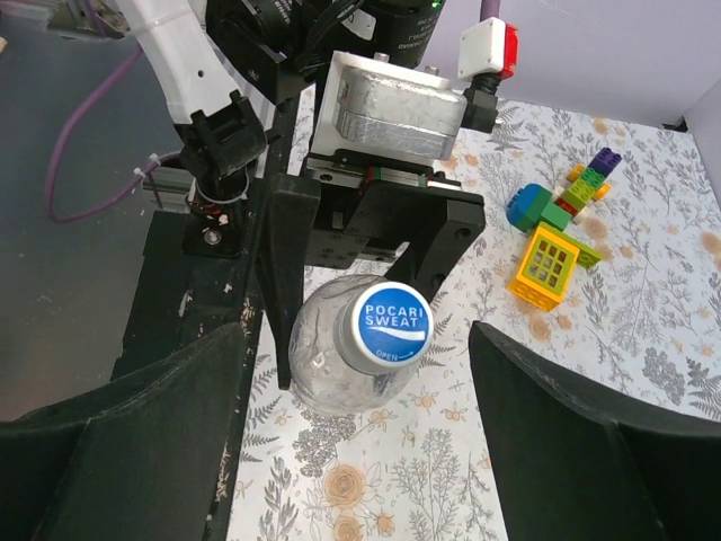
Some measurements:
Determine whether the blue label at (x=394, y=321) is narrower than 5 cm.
yes
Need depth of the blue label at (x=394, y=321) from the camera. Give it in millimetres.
146 mm
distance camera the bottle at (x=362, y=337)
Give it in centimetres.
14.3 cm
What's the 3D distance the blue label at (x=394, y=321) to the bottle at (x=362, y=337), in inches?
0.5 in
